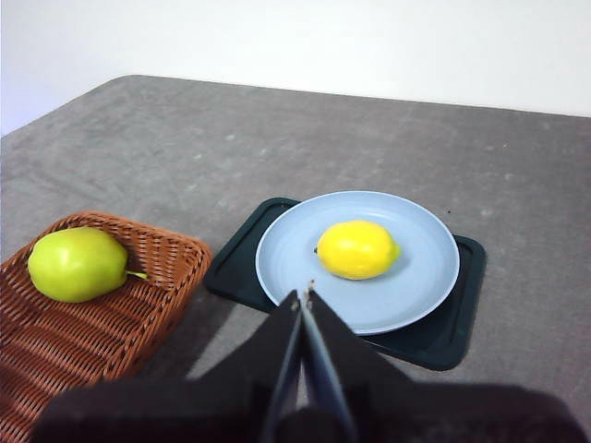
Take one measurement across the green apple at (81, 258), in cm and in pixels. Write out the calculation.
Physical size ≈ 7.0 cm
Edges: (70, 228), (96, 296)
Apparent size = √((96 − 70)² + (296 − 228)²) = 73 px
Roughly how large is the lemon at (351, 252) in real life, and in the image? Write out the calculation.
Physical size ≈ 6.6 cm
Edges: (329, 270), (384, 228)
Apparent size = √((384 − 329)² + (270 − 228)²) = 69 px
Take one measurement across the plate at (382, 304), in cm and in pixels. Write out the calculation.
Physical size ≈ 19.8 cm
Edges: (270, 225), (449, 291)
Apparent size = √((449 − 270)² + (291 − 225)²) = 191 px
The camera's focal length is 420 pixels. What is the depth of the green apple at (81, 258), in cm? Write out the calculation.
Distance = focal length × physical size ÷ apparent size = 420 × 7.0 ÷ 73 = 40.3 cm
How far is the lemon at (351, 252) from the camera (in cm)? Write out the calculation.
Distance = focal length × physical size ÷ apparent size = 420 × 6.6 ÷ 69 = 40.2 cm
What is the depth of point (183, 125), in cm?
76.0
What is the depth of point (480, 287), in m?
0.41
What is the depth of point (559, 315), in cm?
37.7
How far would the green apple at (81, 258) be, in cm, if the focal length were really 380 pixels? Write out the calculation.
Distance = focal length × physical size ÷ apparent size = 380 × 7.0 ÷ 73 = 36.4 cm
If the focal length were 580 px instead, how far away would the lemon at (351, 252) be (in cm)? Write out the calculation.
Distance = focal length × physical size ÷ apparent size = 580 × 6.6 ÷ 69 = 55.5 cm
